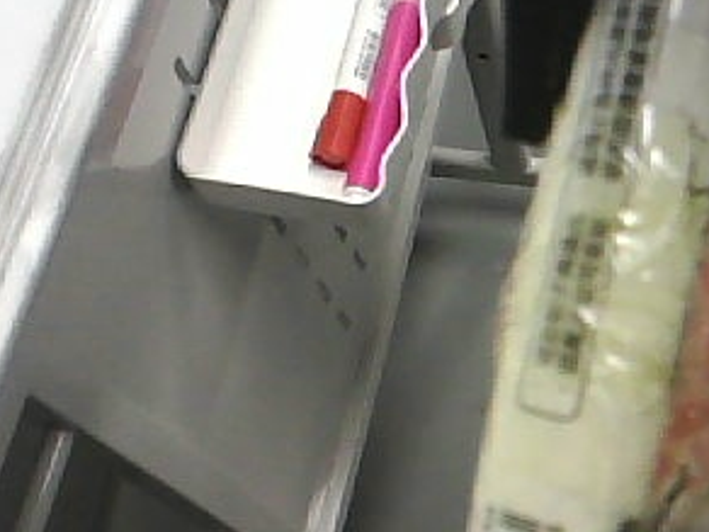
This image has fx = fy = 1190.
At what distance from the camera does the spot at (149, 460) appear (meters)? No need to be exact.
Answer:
0.48 meters
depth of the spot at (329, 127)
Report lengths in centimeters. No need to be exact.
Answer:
49 centimeters
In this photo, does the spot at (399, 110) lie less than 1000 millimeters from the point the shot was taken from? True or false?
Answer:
true
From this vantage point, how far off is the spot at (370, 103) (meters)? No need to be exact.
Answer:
0.50 meters
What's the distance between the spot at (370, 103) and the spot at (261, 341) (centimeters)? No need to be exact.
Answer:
15 centimeters
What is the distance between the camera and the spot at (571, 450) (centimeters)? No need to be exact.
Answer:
10 centimeters
